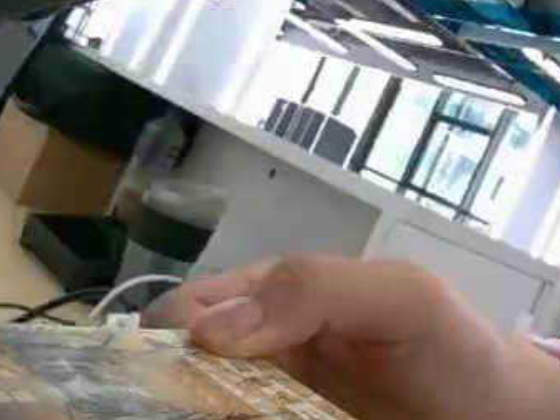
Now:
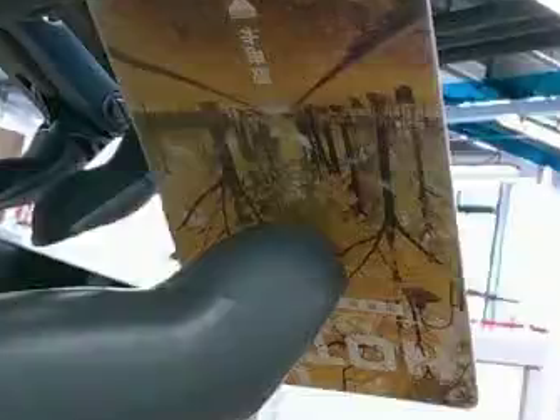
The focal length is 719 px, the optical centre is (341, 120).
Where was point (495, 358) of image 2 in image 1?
[528, 269]
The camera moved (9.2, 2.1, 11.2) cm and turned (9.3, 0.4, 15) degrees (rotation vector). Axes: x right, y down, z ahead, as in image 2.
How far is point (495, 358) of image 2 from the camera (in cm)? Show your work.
Same point in image 1: (528, 269)
Lens distortion: small
Corrected for the turn = (528, 269) rotated by (-9.3, -0.4, -15) degrees = (580, 338)
Disparity in x = 580 - 495 = 85 px
Pixels from centre = 580 - 341 = 239 px
Depth = (focal length * move right - pixels from centre * move ahead) / disparity = (719 * 9.2 - 239 * 11.2) / 85 = (6614.8 - 2676.8) / 85 = 3938 / 85 = 46.3 cm
